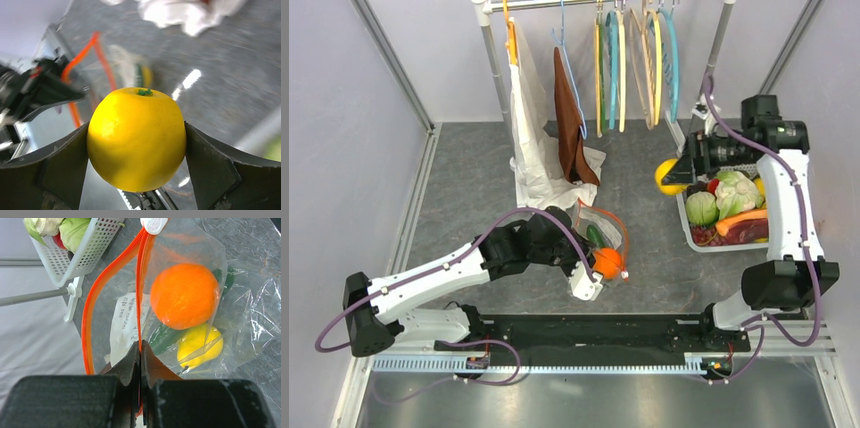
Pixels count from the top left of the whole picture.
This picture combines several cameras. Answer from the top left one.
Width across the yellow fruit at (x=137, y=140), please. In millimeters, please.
about 71 millimeters
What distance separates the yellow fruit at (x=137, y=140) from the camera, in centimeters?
about 10.2 centimeters
